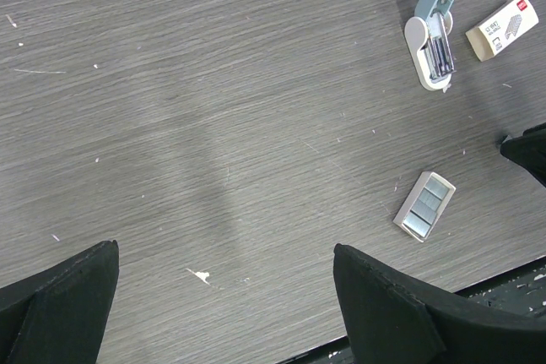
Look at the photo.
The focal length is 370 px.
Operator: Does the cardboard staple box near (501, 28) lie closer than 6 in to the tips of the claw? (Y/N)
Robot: N
